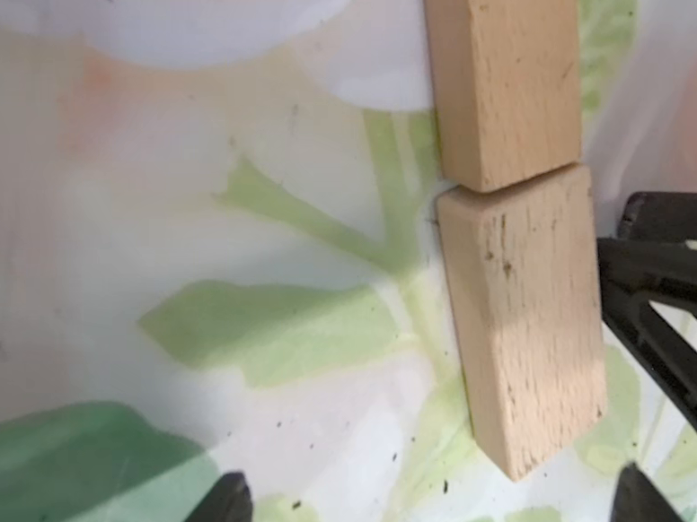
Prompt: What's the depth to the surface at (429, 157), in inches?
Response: 4.5 in

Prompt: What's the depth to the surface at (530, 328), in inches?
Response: 4.7 in

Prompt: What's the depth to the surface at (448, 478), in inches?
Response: 5.7 in

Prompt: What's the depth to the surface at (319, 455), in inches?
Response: 5.0 in

